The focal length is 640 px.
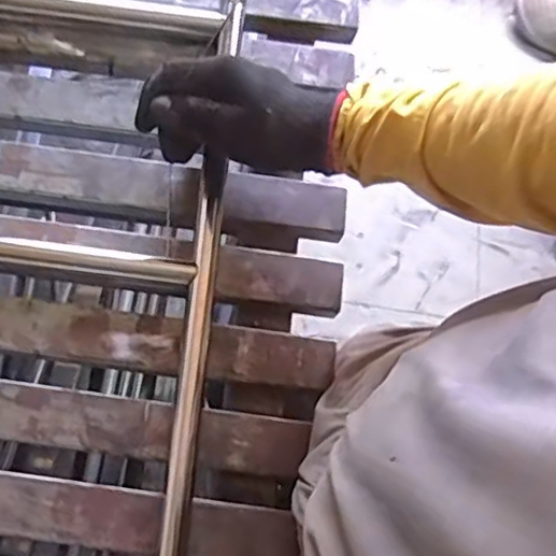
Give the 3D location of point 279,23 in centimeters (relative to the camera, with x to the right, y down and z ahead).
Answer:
(-0.5, -26.1, 70.0)

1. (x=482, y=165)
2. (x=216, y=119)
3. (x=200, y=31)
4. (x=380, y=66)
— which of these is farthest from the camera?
(x=380, y=66)

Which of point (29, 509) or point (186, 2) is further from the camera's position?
point (186, 2)

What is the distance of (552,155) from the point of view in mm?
419

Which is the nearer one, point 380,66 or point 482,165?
point 482,165

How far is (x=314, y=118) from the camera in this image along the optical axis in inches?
20.13

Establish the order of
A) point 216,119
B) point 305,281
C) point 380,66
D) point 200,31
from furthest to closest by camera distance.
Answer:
point 380,66
point 200,31
point 305,281
point 216,119

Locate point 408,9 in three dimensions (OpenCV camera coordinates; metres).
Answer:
(0.339, -0.735, 1.948)

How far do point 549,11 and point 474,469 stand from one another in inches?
76.09

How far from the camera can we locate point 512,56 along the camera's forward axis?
6.517 feet

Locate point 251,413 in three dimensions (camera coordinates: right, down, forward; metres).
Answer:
(-0.025, 0.118, 0.549)

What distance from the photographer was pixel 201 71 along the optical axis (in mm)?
513

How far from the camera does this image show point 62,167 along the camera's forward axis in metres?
0.589

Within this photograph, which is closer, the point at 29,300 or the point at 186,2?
the point at 29,300

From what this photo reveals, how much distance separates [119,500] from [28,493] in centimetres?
7.5

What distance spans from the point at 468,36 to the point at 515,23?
0.402 feet

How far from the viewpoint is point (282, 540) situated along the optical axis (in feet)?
1.673

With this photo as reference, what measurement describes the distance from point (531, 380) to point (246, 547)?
290 millimetres

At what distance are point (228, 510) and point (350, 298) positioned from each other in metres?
1.111

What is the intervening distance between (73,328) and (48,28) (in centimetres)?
31.6

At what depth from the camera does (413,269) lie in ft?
5.407

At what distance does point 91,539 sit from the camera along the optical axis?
477mm

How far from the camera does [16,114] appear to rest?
599 mm
